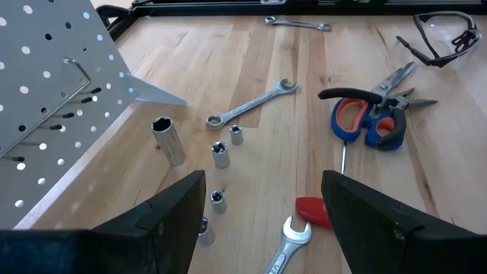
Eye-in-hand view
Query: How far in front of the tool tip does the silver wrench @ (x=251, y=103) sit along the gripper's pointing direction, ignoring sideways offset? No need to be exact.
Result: 9 in
